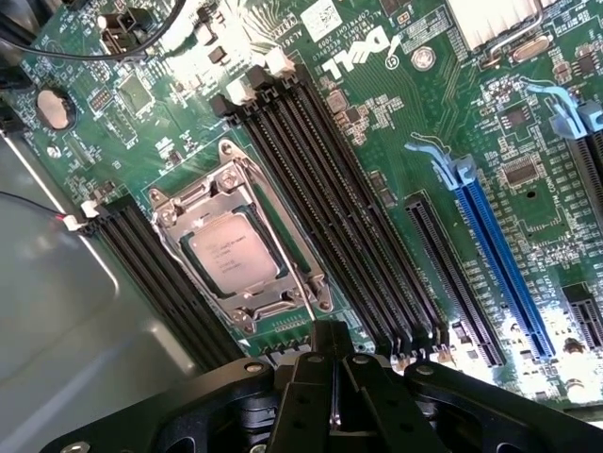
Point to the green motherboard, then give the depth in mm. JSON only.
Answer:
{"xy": [377, 142], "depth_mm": 155}

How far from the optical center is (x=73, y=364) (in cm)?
20.3

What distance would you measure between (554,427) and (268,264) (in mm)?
136

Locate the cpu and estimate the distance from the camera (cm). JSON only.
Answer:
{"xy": [234, 259], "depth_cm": 19.7}

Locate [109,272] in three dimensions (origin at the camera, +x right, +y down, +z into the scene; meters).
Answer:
(-0.124, 0.027, 0.239)

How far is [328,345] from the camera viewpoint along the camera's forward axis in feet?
0.423

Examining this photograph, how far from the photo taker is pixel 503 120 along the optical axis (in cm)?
13.7

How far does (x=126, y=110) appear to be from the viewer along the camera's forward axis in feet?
0.620

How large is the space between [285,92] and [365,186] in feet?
0.169

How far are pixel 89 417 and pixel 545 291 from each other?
238 millimetres

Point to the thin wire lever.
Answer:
[301,287]

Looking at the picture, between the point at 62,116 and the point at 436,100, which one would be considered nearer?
the point at 436,100

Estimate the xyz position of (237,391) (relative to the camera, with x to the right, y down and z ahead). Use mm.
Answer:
(-16, 42, 96)

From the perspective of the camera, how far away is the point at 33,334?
192 millimetres

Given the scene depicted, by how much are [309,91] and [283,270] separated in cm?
8.8

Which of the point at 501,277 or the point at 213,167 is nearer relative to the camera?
the point at 501,277

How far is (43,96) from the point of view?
0.196 metres

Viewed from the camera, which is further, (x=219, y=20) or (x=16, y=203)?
(x=16, y=203)

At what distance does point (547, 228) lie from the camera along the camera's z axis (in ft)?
0.488

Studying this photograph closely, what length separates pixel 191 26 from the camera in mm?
159
